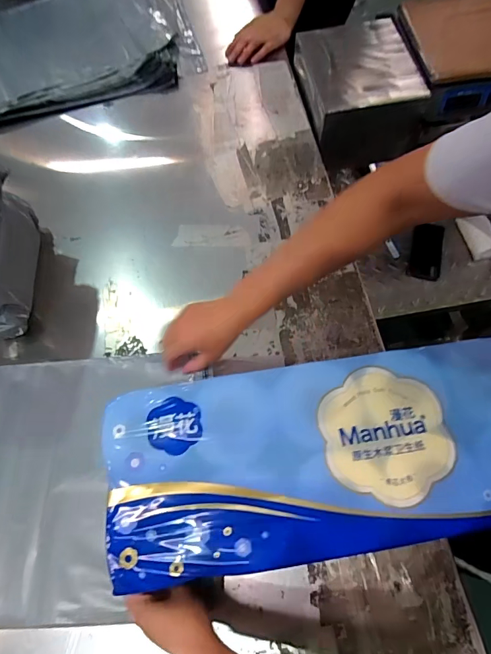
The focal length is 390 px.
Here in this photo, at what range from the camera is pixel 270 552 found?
0.396 meters

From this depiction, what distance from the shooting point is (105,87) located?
842mm

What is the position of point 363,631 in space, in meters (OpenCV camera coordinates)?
(0.140, 0.360, 0.457)

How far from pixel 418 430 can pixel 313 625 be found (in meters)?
0.265

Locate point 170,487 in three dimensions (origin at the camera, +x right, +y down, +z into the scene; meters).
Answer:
(-0.081, 0.175, 0.422)

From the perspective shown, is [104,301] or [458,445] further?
[104,301]

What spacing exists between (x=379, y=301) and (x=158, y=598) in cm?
76.6

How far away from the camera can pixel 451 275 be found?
98.6 cm

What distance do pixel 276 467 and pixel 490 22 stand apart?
3.431ft

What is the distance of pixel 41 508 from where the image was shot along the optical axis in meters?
0.519

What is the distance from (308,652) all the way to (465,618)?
19.0 centimetres

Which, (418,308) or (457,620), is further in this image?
(418,308)

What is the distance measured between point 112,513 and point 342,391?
288 mm

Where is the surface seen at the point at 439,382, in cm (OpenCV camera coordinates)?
(23.4, 6.6, 46.7)

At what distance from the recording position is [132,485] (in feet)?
1.392

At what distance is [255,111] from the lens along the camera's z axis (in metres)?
0.816

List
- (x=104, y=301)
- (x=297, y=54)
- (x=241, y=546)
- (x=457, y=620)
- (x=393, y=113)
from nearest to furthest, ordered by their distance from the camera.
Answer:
(x=241, y=546) < (x=457, y=620) < (x=104, y=301) < (x=393, y=113) < (x=297, y=54)

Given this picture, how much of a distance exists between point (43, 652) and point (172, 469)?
285mm

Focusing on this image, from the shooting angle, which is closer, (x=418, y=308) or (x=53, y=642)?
(x=53, y=642)

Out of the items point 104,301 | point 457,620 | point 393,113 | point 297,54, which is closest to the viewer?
point 457,620

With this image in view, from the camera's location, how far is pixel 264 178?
734 millimetres

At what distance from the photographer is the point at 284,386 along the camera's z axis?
46.1cm

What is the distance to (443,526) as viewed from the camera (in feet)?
1.308
